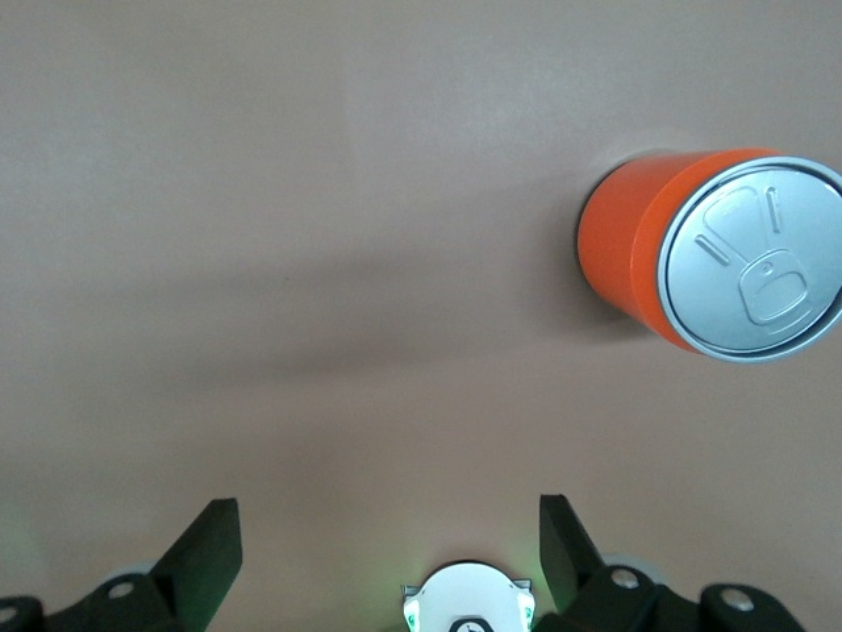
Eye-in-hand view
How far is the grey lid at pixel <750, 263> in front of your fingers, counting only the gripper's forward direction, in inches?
9.5
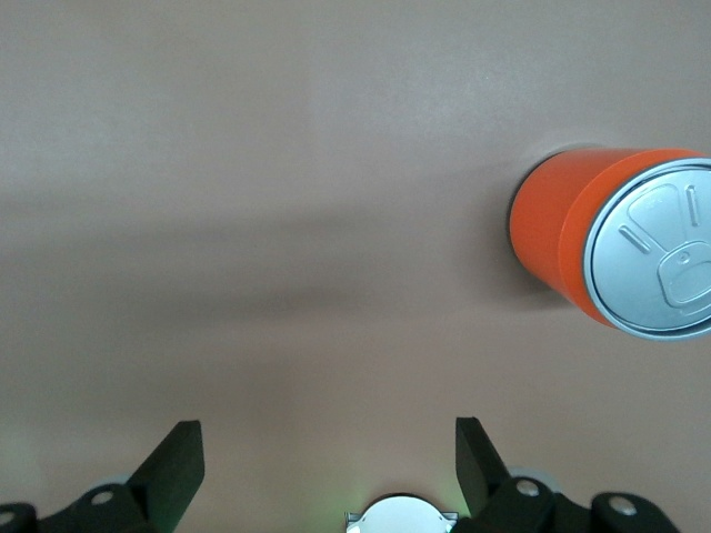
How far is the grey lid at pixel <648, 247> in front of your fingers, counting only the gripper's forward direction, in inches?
8.4
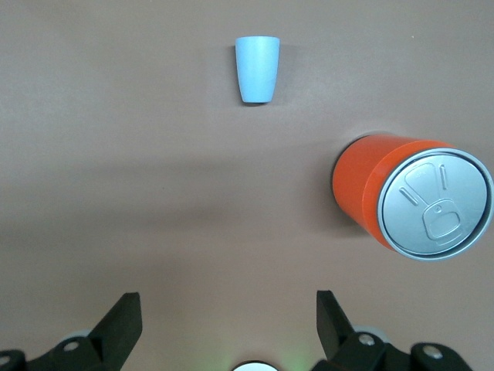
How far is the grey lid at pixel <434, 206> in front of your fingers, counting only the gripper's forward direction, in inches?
9.8
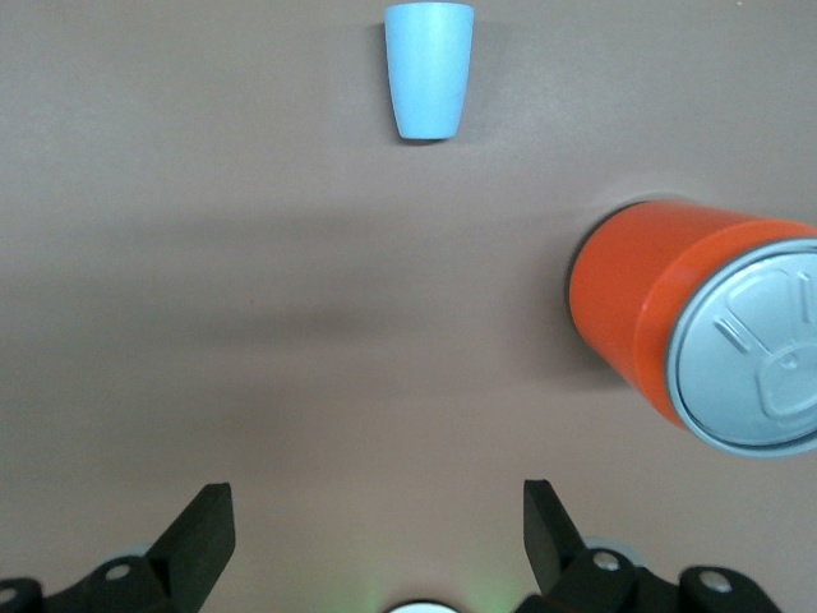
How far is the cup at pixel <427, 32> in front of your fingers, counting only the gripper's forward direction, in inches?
10.8
